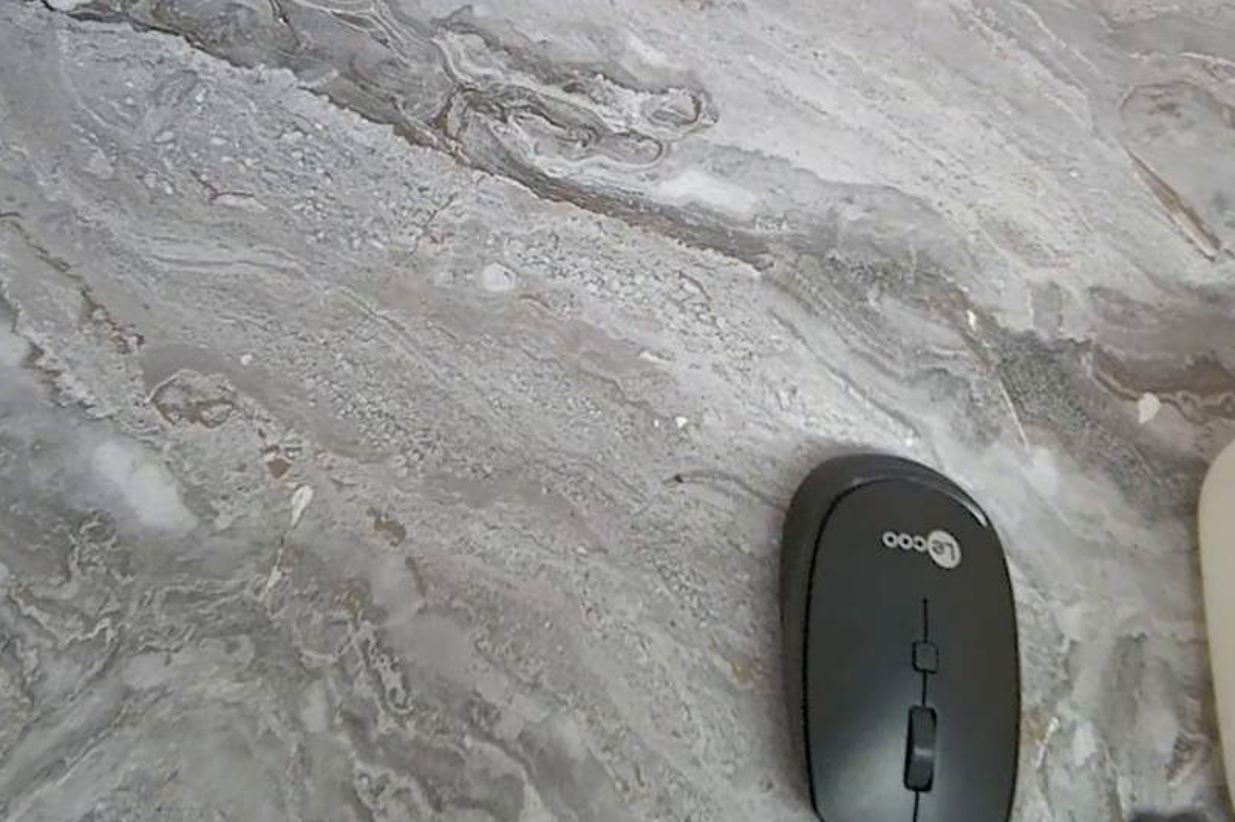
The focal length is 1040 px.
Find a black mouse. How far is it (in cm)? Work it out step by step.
Position in the image: (894, 584)
Edges: (785, 665), (1018, 658)
Size in pixels = √((1018 − 785)² + (665 − 658)²) = 233 px
True size ≈ 5.8 cm
Depth = focal length × true size ÷ size in pixels = 1040 × 5.8 ÷ 233 = 25.9 cm
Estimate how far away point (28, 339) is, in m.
0.281
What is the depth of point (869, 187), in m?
0.365
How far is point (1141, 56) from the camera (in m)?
0.430
